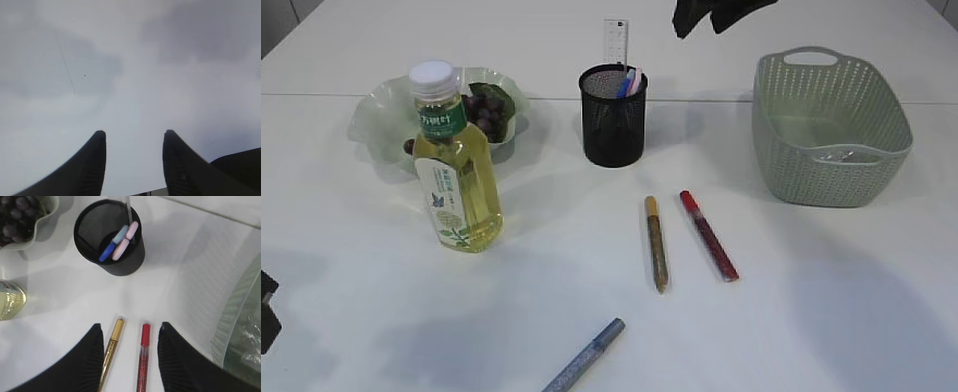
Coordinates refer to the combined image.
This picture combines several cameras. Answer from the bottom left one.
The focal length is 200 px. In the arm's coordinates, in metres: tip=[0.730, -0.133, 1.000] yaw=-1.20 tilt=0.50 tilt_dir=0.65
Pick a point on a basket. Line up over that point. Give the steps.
Basket: pixel (241, 334)
Spot straight below the gripper: (145, 308)
Gap right in the image ≈ 0.135 m
Gap up in the image ≈ -0.034 m
Image right, in the arm's axes = (cos(yaw), sin(yaw)) = (cos(-1.20), sin(-1.20)) = (0.362, -0.932)
Image up, in the arm's axes = (-sin(yaw), cos(yaw)) = (0.932, 0.362)
Move = gap right × image right + gap up × image up = 0.135 × (0.362, -0.932) + (-0.034) × (0.932, 0.362) = (0.017, -0.138) m
Goal = tip + move = (0.730, -0.133) + (0.017, -0.138) = (0.747, -0.271) m
Length of the move = √(0.017² + (-0.138)²) = 0.139 m
Lined up already (within 0.02 m)? 0.139 ≥ 0.02, so no
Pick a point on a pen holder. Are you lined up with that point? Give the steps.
Pen holder: pixel (109, 236)
Spot straight below the gripper: (145, 308)
Gap right in the image ≈ -0.058 m
Gap up in the image ≈ 0.117 m
Image right, in the arm's axes = (cos(yaw), sin(yaw)) = (cos(-1.20), sin(-1.20)) = (0.362, -0.932)
Image up, in the arm's axes = (-sin(yaw), cos(yaw)) = (0.932, 0.362)
Move = gap right × image right + gap up × image up = -0.058 × (0.362, -0.932) + 0.117 × (0.932, 0.362) = (0.088, 0.096) m
Goal = tip + move = (0.730, -0.133) + (0.088, 0.096) = (0.818, -0.037) m
Length of the move = √(0.088² + 0.096²) = 0.130 m
Lined up (within 0.02 m)? 0.130 ≥ 0.02, so no
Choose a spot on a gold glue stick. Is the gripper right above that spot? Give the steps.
Gold glue stick: pixel (111, 353)
Spot straight below the gripper: (145, 308)
Gap right in the image ≈ -0.052 m
Gap up in the image ≈ -0.069 m
Image right, in the arm's axes = (cos(yaw), sin(yaw)) = (cos(-1.20), sin(-1.20)) = (0.362, -0.932)
Image up, in the arm's axes = (-sin(yaw), cos(yaw)) = (0.932, 0.362)
Move = gap right × image right + gap up × image up = -0.052 × (0.362, -0.932) + (-0.069) × (0.932, 0.362) = (-0.083, 0.023) m
Goal = tip + move = (0.730, -0.133) + (-0.083, 0.023) = (0.647, -0.110) m
Length of the move = √((-0.083)² + 0.023²) = 0.086 m
Lined up (within 0.02 m)? 0.086 ≥ 0.02, so no
